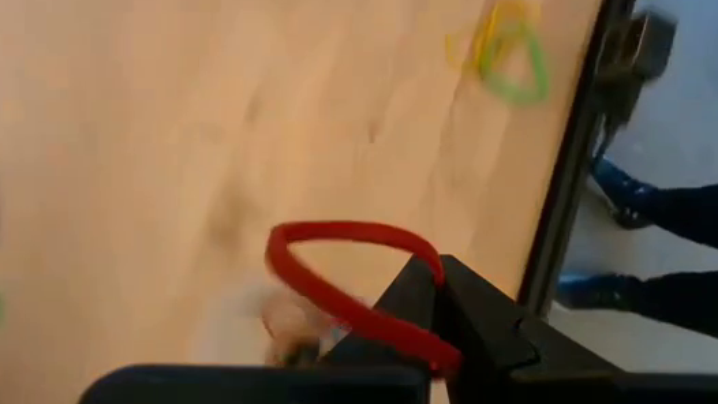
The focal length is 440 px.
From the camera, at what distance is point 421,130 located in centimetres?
33.4

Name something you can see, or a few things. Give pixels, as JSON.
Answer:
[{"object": "red band", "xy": [333, 268]}]

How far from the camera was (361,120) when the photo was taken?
1.082 ft

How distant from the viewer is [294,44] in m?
0.327

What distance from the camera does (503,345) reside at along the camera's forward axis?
62 mm

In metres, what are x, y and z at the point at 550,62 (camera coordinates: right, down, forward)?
(0.156, -0.114, 0.350)

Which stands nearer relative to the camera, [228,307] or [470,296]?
[470,296]

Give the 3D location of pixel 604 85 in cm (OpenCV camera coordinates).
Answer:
(19.1, -9.1, 33.3)

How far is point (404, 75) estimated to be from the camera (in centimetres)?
33.5

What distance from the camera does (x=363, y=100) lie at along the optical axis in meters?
0.331

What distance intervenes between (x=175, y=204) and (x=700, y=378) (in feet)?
1.046

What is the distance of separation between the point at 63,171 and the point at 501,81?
1.064ft

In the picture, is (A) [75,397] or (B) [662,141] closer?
(A) [75,397]

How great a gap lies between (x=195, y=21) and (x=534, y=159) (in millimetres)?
275

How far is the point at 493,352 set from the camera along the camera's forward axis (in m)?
0.061

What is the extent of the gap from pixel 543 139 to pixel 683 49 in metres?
1.237

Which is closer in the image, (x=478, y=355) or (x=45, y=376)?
(x=478, y=355)

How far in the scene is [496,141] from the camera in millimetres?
341
